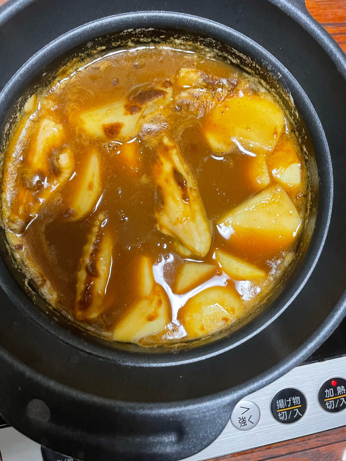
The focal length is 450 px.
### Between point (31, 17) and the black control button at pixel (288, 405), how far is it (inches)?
11.6 in

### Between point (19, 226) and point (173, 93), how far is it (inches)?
5.4 in

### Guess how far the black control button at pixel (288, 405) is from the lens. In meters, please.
0.299 m

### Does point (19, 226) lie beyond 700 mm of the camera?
No

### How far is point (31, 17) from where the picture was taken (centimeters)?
27.1 cm

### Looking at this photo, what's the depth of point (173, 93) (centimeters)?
30.8 cm

